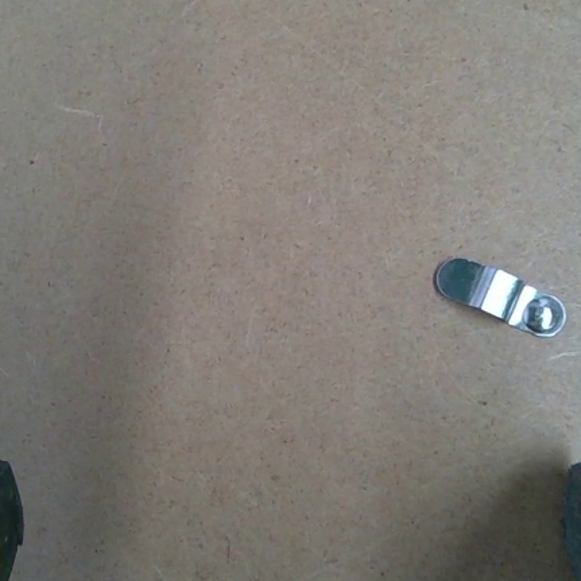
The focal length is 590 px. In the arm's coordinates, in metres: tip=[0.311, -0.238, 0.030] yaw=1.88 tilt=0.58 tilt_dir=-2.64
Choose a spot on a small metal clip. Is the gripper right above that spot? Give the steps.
Small metal clip: pixel (475, 285)
Where the gripper would land: (301, 475)
Offset right in the picture ≈ 0.035 m
Offset up in the picture ≈ 0.036 m
Picture right, in the arm's axes = (cos(yaw), sin(yaw)) = (cos(1.88), sin(1.88)) = (-0.304, 0.953)
Picture up, in the arm's axes = (-sin(yaw), cos(yaw)) = (-0.953, -0.304)
Move = offset right * picture right + offset up * picture up = 0.035 * (-0.304, 0.953) + 0.036 * (-0.953, -0.304) = (-0.045, 0.022) m
New position = tip + move = (0.311, -0.238) + (-0.045, 0.022) = (0.266, -0.216) m
Length of the move = sqrt((-0.045)^2 + 0.022^2) = 0.050 m
Lined up (within 0.02 m)? 0.050 >= 0.02, so no
